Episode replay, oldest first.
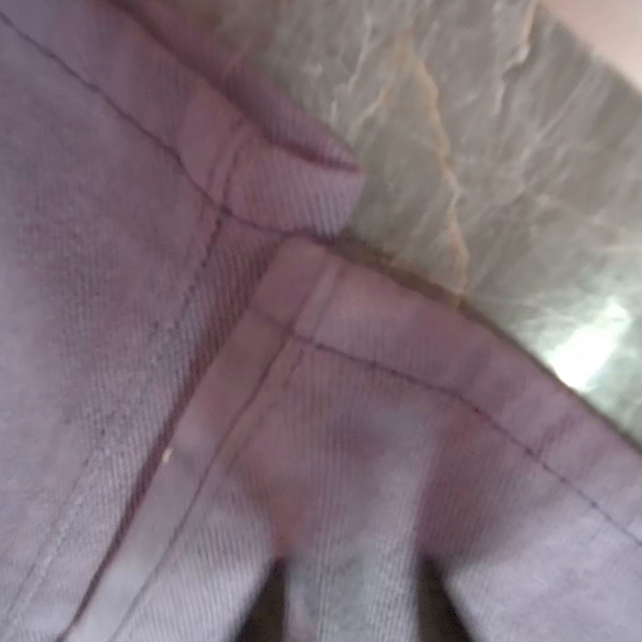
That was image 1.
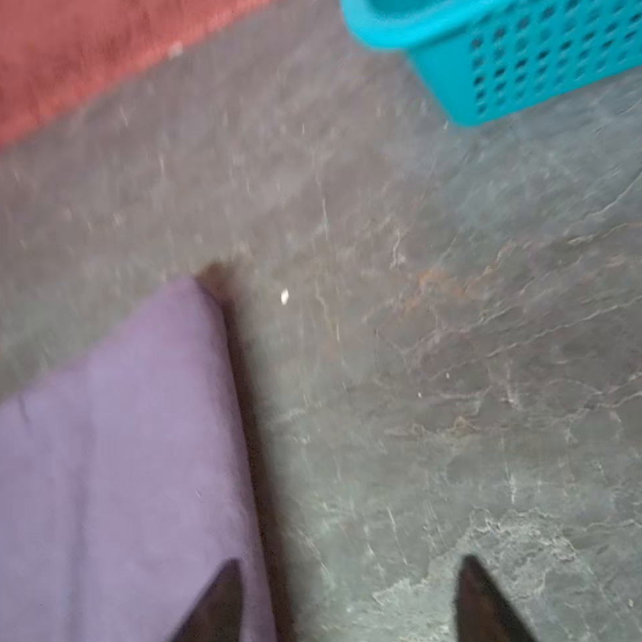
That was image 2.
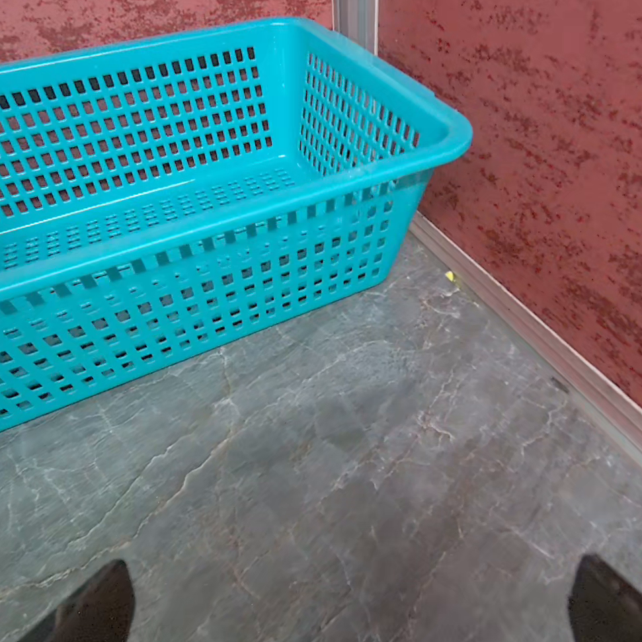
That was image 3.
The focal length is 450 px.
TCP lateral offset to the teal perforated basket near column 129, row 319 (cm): left by 11
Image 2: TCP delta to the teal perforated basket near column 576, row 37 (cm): right by 11; up by 11; forward by 20
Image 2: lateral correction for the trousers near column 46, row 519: left
